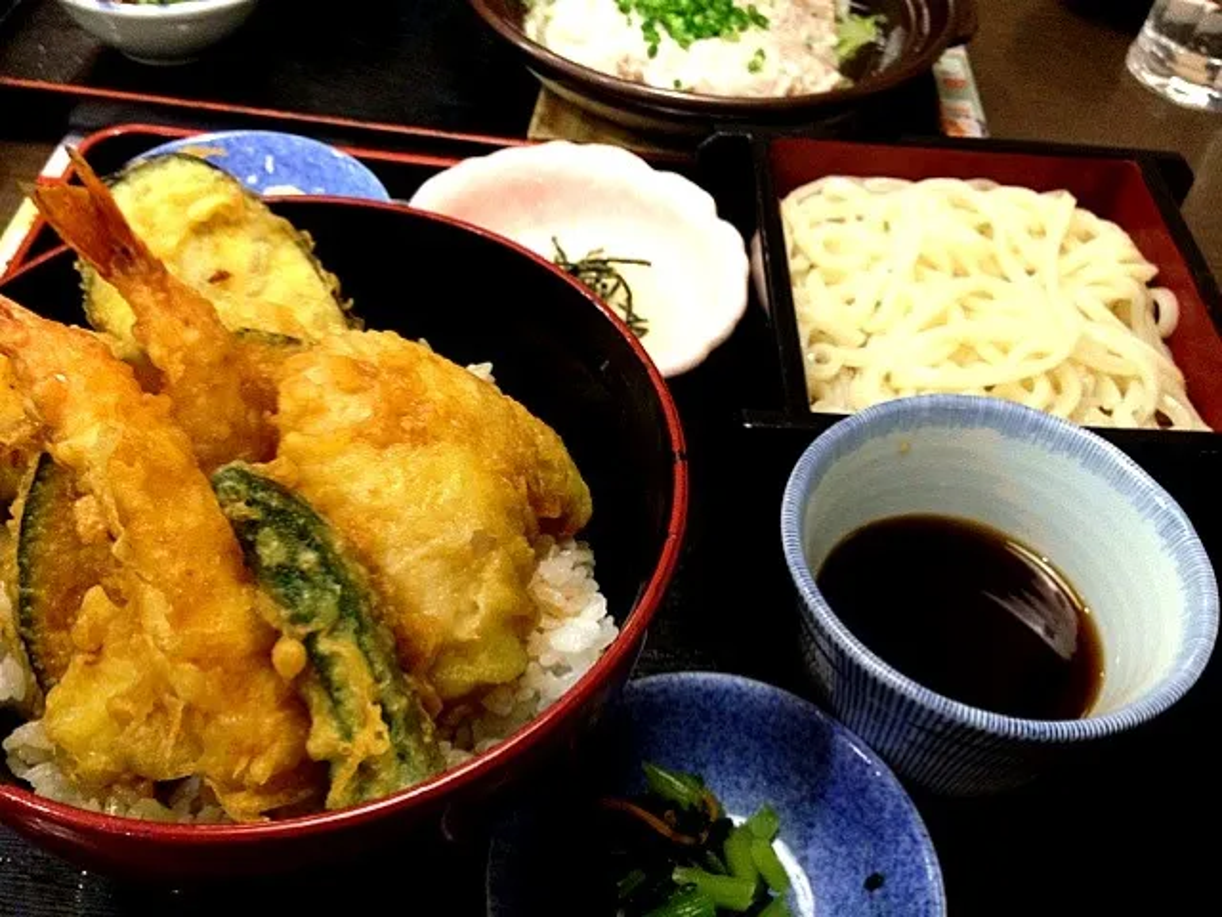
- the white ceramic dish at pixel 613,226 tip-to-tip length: 0.10 metres
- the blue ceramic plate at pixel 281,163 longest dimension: 0.08 metres
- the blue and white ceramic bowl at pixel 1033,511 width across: 0.09 metres
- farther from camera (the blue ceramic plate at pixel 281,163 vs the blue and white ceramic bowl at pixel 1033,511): the blue ceramic plate
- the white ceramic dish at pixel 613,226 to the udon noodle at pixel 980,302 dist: 0.12 metres
